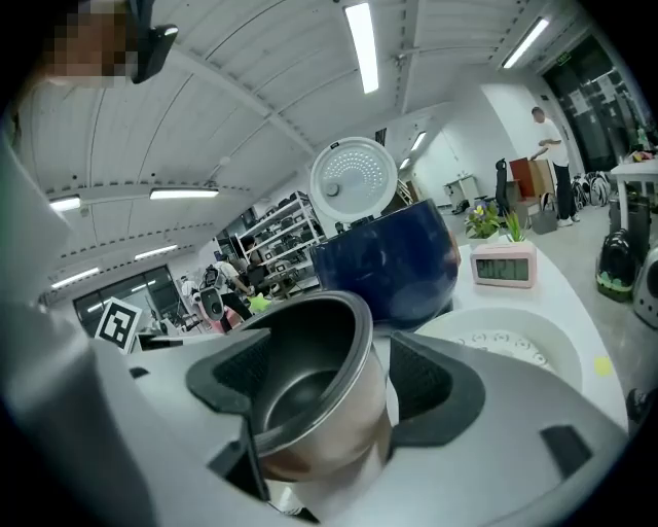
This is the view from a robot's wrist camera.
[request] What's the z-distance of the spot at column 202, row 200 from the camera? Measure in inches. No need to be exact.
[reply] 105 inches
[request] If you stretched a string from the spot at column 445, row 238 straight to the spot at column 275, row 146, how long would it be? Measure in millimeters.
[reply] 3097 millimeters
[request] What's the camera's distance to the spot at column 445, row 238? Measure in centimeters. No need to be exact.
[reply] 21 centimeters
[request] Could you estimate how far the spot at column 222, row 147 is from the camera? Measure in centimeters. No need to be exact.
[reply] 174 centimeters
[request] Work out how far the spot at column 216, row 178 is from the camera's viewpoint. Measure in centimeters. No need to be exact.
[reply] 232 centimeters
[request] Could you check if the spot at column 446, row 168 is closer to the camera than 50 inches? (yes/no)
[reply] no
